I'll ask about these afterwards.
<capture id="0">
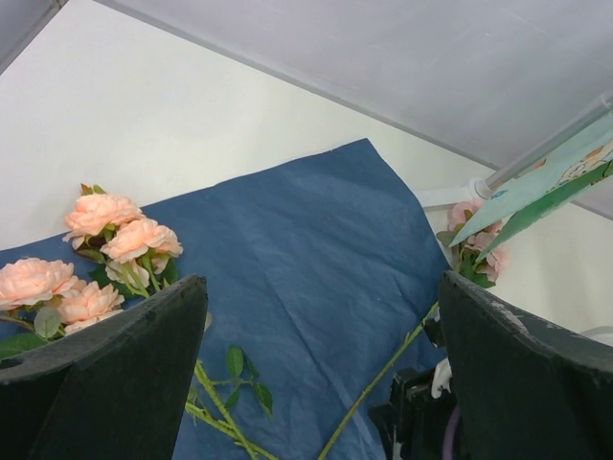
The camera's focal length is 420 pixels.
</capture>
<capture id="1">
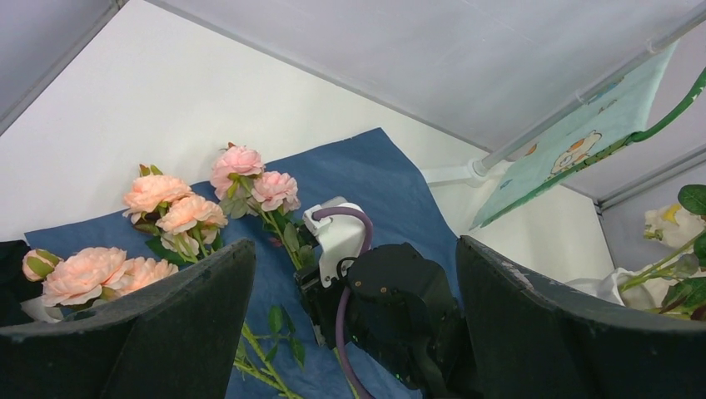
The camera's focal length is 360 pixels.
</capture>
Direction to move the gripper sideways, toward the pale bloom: left.
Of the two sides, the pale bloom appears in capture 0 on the left.
